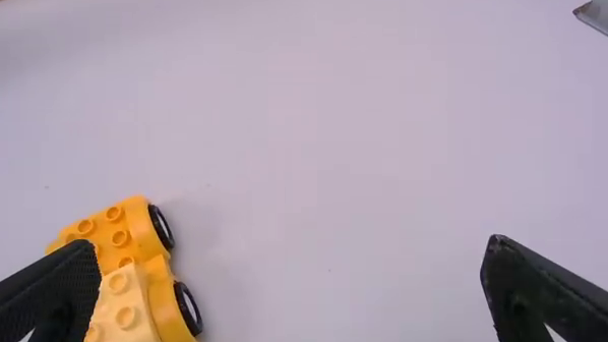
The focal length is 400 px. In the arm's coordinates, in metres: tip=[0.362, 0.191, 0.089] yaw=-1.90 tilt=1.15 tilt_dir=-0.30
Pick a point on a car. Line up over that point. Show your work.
Car: at (168, 312)
Where the gripper would land: below the picture
Error right in the picture ≈ -0.062 m
Error up in the picture ≈ 0.012 m
Picture right, in the arm's axes = (cos(yaw), sin(yaw)) = (cos(-1.90), sin(-1.90)) = (-0.323, -0.946)
Picture up, in the arm's axes = (-sin(yaw), cos(yaw)) = (0.946, -0.323)
Move = error right * picture right + error up * picture up = -0.062 * (-0.323, -0.946) + 0.012 * (0.946, -0.323) = (0.031, 0.055) m
Goal = tip + move = (0.362, 0.191) + (0.031, 0.055) = (0.393, 0.246) m
Length of the move = sqrt(0.031^2 + 0.055^2) = 0.063 m
Lined up to begin with (within 0.02 m)? 0.063 >= 0.02, so no
